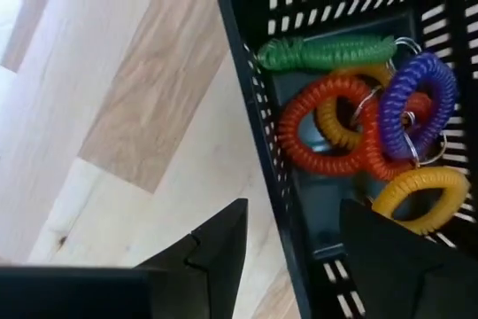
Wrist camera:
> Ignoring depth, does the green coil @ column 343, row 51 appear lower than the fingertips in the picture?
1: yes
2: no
2: no
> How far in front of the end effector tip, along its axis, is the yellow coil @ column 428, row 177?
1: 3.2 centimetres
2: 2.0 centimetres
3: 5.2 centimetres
1: 3.2 centimetres
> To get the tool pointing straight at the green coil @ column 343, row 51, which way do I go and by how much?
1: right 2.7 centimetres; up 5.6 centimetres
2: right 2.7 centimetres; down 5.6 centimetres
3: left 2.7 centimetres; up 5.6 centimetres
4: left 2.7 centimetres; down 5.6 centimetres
1: right 2.7 centimetres; up 5.6 centimetres
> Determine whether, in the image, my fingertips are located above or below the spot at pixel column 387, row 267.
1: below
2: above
2: above
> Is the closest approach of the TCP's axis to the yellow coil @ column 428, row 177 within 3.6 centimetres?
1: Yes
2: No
2: No
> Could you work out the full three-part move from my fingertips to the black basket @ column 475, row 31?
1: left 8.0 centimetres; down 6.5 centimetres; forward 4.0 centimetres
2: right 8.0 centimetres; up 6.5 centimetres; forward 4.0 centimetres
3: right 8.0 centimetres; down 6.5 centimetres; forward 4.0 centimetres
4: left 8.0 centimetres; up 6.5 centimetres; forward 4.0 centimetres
2: right 8.0 centimetres; up 6.5 centimetres; forward 4.0 centimetres
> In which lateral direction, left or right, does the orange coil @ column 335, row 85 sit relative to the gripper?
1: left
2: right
2: right
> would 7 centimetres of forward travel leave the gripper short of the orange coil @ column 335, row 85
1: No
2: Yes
1: No
